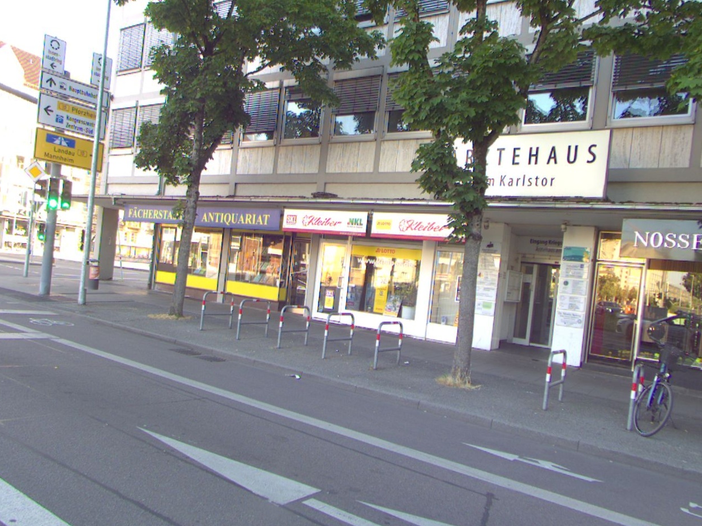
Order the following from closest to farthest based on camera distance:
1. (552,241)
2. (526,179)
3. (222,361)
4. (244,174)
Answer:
(222,361) → (526,179) → (552,241) → (244,174)

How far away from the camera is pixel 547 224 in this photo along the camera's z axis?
498 inches

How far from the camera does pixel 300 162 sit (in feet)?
54.7

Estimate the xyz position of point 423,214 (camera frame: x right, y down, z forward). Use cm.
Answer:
(160, -105, 1272)

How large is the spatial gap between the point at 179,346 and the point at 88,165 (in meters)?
8.46

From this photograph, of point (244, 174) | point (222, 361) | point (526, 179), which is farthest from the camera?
point (244, 174)

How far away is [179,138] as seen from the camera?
49.4ft

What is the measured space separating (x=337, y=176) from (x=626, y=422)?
1018 centimetres

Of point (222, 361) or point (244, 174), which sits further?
point (244, 174)

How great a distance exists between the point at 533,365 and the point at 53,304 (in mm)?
11551

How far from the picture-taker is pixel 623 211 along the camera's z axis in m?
10.3

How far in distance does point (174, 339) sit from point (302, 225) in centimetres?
523

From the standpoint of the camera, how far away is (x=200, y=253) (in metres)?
19.9

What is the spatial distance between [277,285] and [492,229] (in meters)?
9.36

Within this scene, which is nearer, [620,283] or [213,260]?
[620,283]

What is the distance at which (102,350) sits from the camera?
8.49 meters

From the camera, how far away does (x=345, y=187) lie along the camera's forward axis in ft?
51.9

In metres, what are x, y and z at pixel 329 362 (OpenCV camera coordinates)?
(-0.38, 1.67, 9.61)

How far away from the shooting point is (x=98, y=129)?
14.1 m

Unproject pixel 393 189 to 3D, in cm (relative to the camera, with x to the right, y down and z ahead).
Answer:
(111, -188, 1501)

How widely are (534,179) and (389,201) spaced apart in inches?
122

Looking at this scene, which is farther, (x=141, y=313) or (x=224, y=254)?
(x=224, y=254)

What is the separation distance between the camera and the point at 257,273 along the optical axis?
1837 cm
